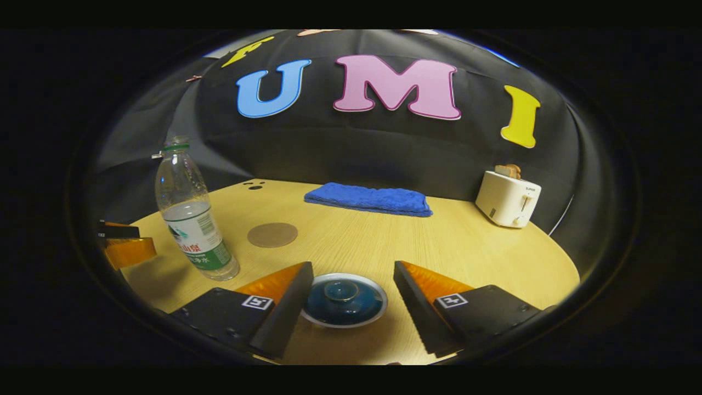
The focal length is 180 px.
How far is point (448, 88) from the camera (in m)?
0.381
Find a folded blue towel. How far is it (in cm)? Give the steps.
Position in the image: (367, 198)
Edge pixels: (307, 192), (427, 204)
Size in pixels = sqrt((427 - 307)^2 + (204 - 192)^2) = 121 px
True size ≈ 35.4 cm
Depth = focal length * true size / size in pixels = 180 * 35.4 / 121 = 52.7 cm
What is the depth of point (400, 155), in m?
0.544
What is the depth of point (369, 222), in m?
0.394
